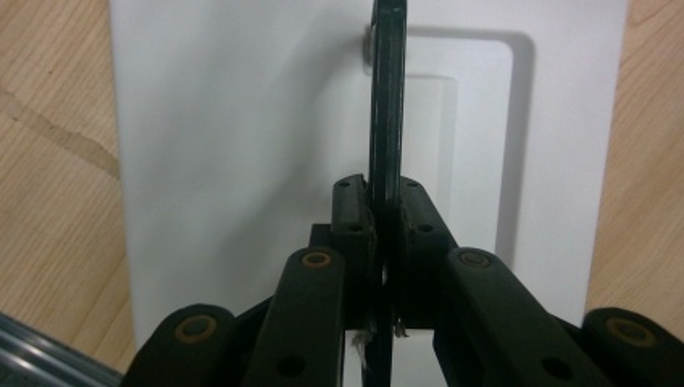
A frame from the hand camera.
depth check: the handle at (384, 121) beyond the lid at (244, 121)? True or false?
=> false
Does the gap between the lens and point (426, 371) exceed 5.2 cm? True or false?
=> true
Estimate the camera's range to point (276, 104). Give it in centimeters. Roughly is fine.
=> 12 cm
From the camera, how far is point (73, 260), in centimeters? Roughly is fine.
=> 15 cm
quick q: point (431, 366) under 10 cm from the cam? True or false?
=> false
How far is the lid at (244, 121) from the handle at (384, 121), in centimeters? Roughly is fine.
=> 6 cm
